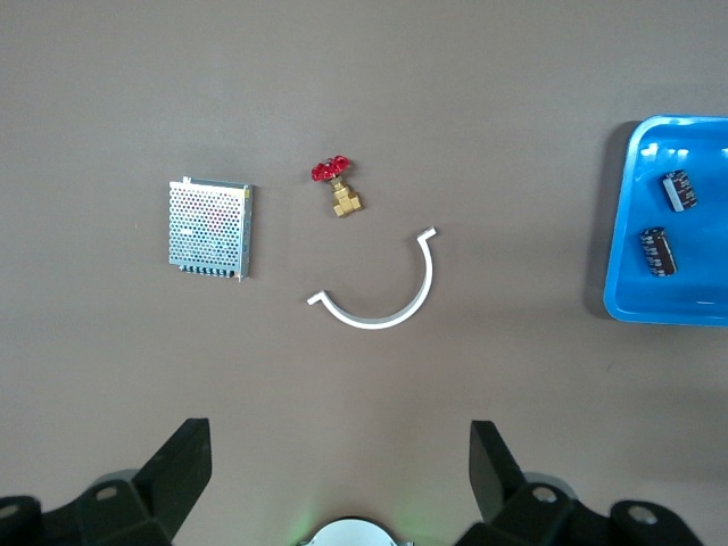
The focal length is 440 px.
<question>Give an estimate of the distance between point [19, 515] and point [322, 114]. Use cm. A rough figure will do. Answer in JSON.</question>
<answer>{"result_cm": 55}</answer>
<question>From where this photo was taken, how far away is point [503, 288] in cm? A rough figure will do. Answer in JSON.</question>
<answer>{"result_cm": 62}</answer>
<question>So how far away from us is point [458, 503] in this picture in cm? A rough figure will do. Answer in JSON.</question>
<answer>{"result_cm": 69}</answer>
